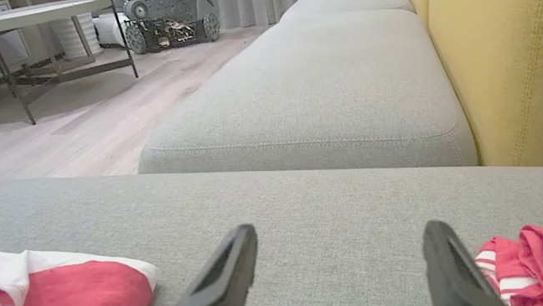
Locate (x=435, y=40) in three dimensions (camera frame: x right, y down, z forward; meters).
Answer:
(0.468, -0.323, 1.171)

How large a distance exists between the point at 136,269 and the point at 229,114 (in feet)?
1.499

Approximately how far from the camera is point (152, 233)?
15.18 inches

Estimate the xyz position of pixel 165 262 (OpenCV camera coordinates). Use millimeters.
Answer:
(-84, 88, 338)

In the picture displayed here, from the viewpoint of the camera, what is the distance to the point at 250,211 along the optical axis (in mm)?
394

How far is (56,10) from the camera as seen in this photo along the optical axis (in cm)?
215.4

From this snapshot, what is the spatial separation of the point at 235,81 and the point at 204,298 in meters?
0.815

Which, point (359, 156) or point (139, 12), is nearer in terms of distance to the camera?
point (359, 156)

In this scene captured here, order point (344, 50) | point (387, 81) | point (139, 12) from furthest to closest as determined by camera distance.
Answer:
1. point (139, 12)
2. point (344, 50)
3. point (387, 81)

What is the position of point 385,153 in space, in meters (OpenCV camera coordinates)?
(0.168, -0.001, 0.601)

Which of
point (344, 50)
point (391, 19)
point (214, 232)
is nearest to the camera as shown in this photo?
point (214, 232)

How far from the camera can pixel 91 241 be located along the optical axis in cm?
39.2

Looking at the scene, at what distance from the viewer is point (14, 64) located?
291.8 cm

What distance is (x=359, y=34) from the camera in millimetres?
1092

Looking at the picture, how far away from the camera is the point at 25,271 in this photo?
0.279 meters

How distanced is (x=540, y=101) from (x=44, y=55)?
3.577 meters

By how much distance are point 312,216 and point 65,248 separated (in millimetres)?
222

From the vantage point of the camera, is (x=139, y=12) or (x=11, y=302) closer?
(x=11, y=302)

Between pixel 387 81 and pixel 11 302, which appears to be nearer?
pixel 11 302

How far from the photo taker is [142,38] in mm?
3387

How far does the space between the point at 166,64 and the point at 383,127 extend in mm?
2518

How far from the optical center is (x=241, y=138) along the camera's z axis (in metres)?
0.673

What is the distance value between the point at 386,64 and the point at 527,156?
39.0cm
